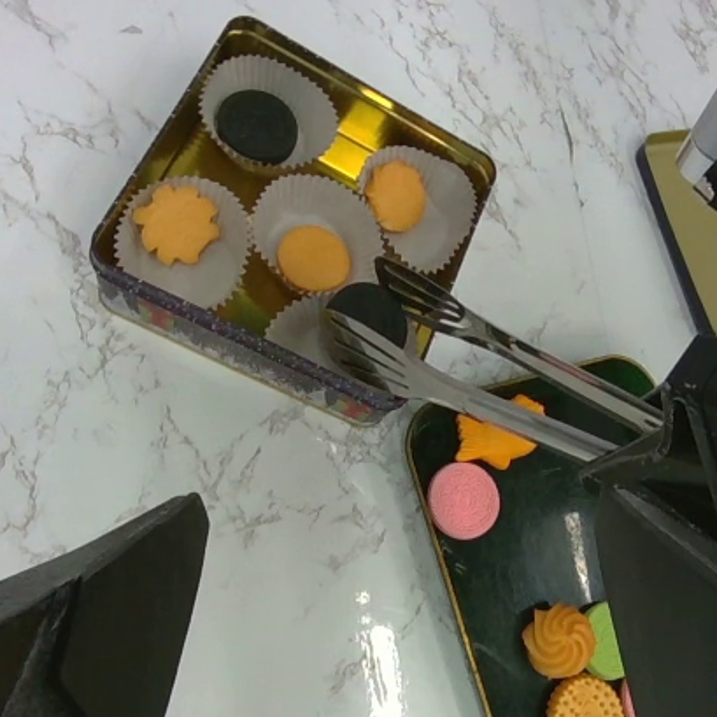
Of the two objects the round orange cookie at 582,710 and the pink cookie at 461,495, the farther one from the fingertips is the round orange cookie.
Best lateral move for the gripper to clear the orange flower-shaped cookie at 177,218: right.
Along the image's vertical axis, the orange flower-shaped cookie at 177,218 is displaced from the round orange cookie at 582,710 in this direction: up.
